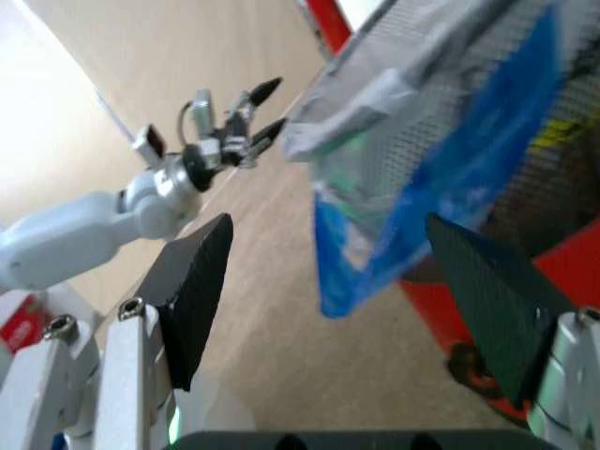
[request] The surface at [193, 205] and the surface at [397, 329]: which of them is farther from the lens?
[reply] the surface at [193, 205]
[request] Who's farther from the camera here, the surface at [200, 55] or the surface at [376, 344]?
[reply] the surface at [200, 55]
[request] Where along the depth axis is the surface at [72, 153], counting from the camera?
[reply] 167 cm
[request] Tell me how far into the scene the surface at [127, 113] sits, measured from the camera.
[reply] 162 cm
[request] How far is the surface at [177, 31] from where the picture was taken?
[reply] 155 cm
